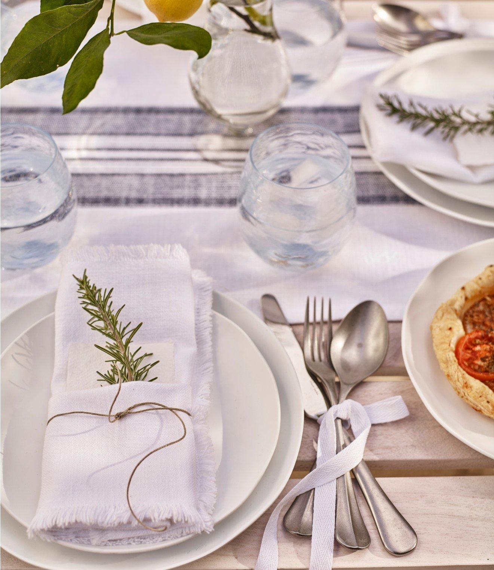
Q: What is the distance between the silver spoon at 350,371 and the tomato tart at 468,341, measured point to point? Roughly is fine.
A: Around 9 centimeters
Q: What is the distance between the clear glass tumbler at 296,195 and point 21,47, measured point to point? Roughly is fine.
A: Around 23 centimeters
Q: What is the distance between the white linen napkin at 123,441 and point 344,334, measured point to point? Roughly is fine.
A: Around 20 centimeters
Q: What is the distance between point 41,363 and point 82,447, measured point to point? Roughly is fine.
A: Around 10 centimeters
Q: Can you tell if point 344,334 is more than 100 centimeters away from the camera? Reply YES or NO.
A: NO
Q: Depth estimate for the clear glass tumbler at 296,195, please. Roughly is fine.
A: Around 66 centimeters
